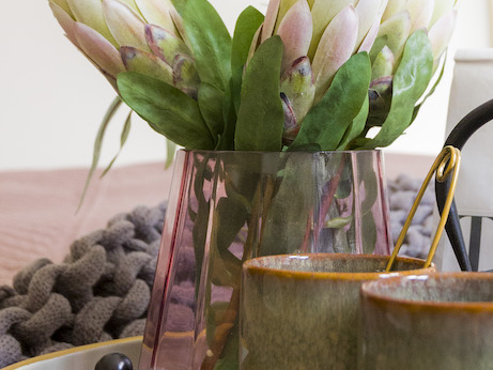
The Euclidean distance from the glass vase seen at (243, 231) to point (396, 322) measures 0.20 m.
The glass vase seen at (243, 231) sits 0.69 m from the camera.
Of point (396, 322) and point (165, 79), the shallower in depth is point (396, 322).
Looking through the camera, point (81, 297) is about 0.83 m away.
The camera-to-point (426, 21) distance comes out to 0.72 m.
